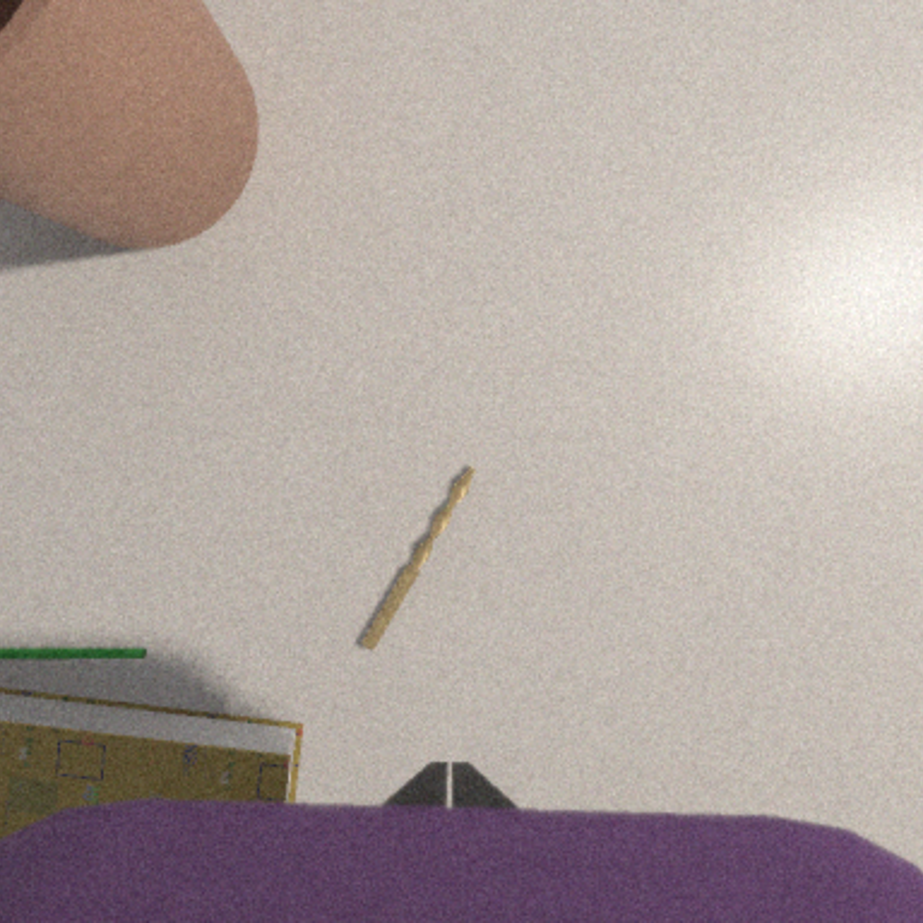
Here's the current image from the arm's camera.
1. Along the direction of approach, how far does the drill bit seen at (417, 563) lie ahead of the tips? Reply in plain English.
3 inches more.
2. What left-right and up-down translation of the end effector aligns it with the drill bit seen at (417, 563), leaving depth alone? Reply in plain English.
Just 0 inches left and 1 inch up.
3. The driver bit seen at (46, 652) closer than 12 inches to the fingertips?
Yes
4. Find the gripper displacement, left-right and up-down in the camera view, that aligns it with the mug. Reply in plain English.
I'd say 3 inches left and 5 inches up.
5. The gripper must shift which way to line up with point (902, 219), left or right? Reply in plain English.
I'd say right.
